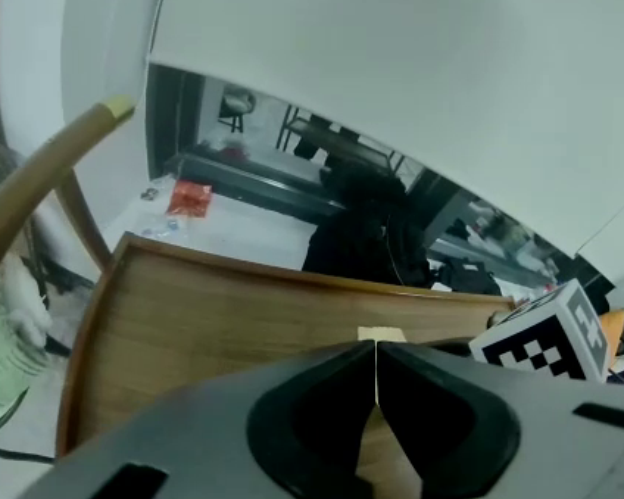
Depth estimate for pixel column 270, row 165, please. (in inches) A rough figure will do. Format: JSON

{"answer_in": 35}

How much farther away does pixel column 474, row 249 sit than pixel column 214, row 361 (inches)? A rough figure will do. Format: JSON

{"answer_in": 29}

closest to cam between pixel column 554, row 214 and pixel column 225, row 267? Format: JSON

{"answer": "pixel column 225, row 267"}

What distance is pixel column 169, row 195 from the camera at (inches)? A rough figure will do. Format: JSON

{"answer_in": 25}

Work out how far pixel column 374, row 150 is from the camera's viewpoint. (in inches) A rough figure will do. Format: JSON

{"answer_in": 52}

